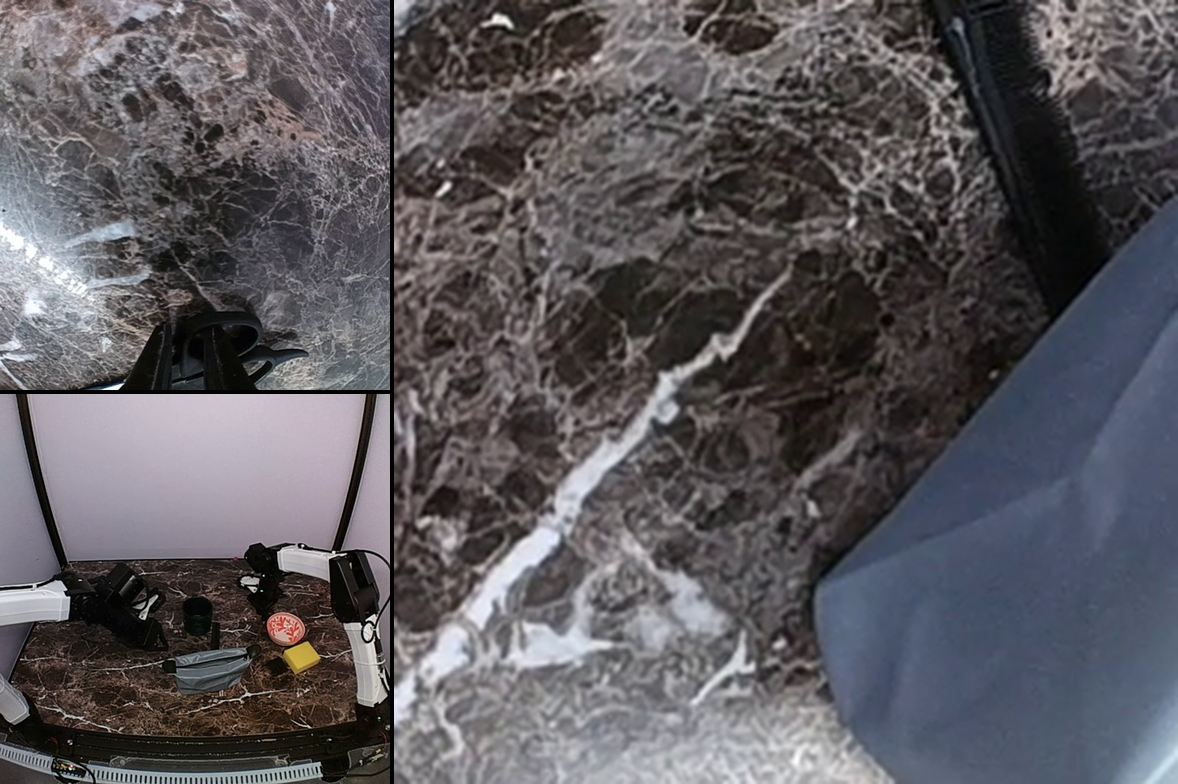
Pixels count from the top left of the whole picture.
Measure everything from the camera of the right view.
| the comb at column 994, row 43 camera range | 222 mm. |
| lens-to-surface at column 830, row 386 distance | 210 mm. |
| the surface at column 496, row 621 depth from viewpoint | 188 mm. |
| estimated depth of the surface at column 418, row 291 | 185 mm. |
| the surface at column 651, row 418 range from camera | 198 mm. |
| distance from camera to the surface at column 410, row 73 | 184 mm. |
